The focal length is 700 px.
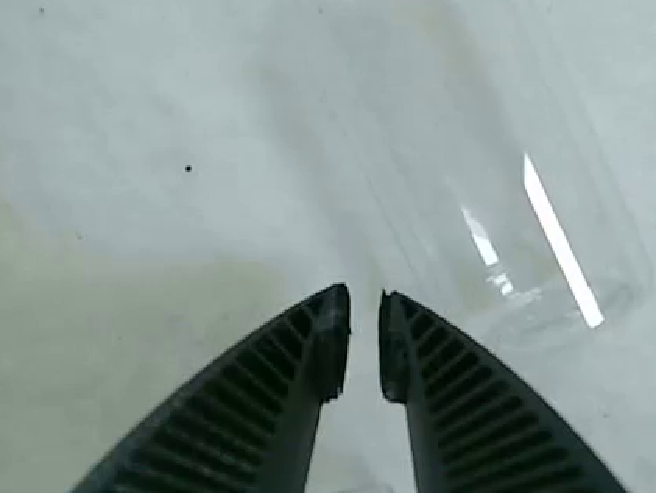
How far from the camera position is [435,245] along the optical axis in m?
0.15

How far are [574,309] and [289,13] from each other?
0.09 meters

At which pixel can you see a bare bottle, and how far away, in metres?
[466,128], 0.152 metres

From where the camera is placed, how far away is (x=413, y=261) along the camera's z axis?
6.17 inches

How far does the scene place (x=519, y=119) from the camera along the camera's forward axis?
15.2 cm

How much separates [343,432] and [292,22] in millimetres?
92

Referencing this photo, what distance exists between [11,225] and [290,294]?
60 mm

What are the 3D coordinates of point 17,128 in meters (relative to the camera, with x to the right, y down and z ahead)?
(-0.065, -0.025, 0.156)

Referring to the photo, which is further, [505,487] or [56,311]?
[56,311]

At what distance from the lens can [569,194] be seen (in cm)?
15.3

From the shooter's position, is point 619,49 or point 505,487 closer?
point 505,487

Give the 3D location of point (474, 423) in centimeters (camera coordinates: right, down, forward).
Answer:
(2.0, 2.4, 9.5)

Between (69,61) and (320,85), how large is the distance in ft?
0.17

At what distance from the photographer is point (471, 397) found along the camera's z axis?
101 millimetres

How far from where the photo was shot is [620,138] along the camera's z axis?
151mm

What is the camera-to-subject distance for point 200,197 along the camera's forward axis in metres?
0.16

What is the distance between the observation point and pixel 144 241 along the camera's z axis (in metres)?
0.16
